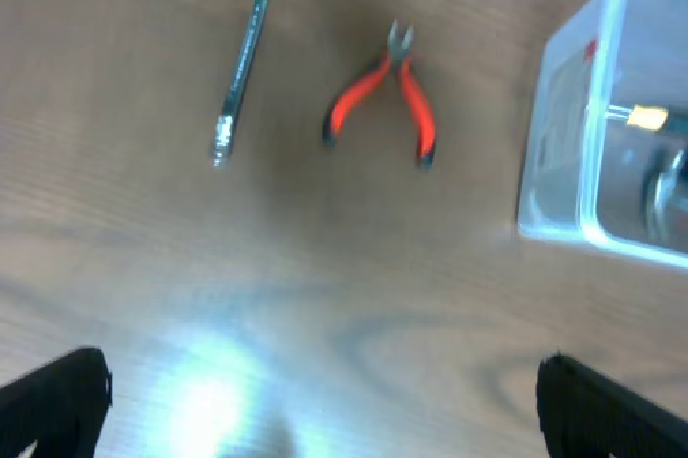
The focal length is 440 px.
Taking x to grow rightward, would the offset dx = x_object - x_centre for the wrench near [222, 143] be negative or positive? Negative
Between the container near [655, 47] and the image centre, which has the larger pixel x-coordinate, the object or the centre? The object
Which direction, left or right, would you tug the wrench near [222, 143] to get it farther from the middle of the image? Left
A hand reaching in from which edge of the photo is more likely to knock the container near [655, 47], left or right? Right
